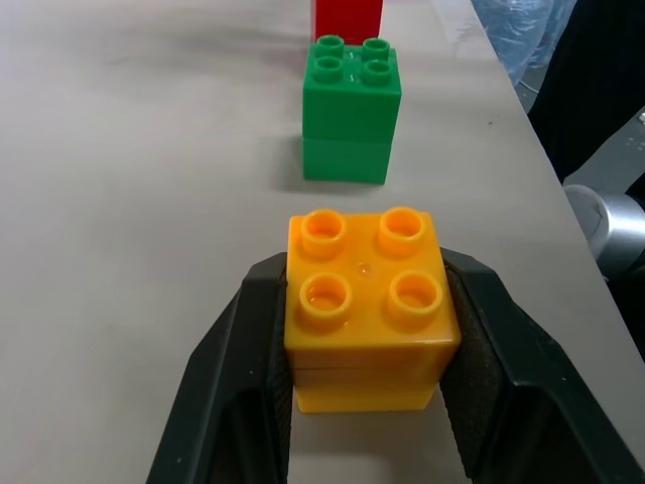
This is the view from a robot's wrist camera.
Query: depth from camera for the red cube at pixel (347, 19)
Result: Roughly 18 cm from the viewpoint.
Query: Tell me the distance from the viewpoint to the yellow-orange cube at pixel (365, 308).
Result: About 7 cm.
Query: What's the depth of the green cube at pixel (351, 112) in this frame?
Result: Close to 13 cm.
Query: Along the viewing direction, how far away is the spot at (583, 201)?
Result: Maybe 32 cm.
Query: Is the spot at (22, 401) nearer the camera than the spot at (351, 173), or is it the reverse?
Result: The spot at (22, 401) is the nearer one.
